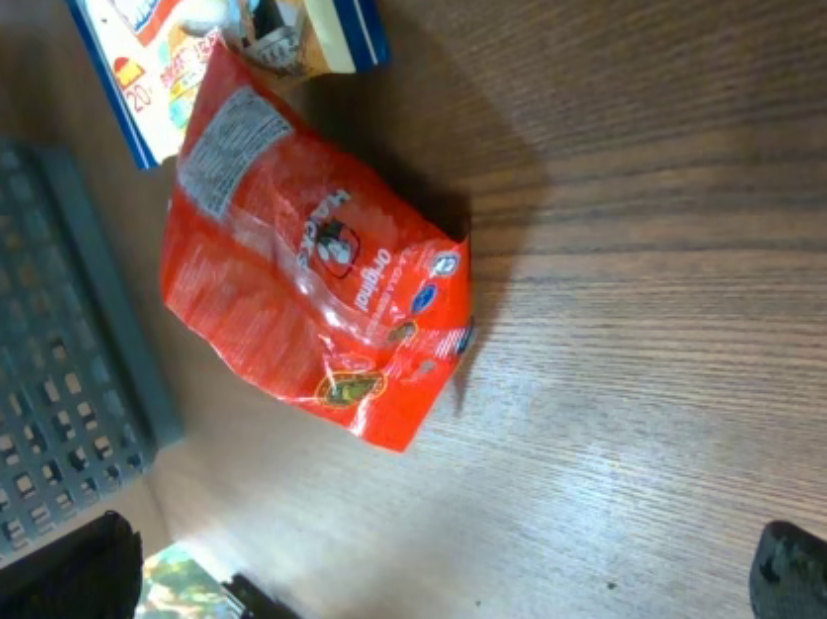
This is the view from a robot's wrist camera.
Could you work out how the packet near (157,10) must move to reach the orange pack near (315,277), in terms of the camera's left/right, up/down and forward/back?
Right: 3.1 in, down: 4.6 in, back: 2.2 in
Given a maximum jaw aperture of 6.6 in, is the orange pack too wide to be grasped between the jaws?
No
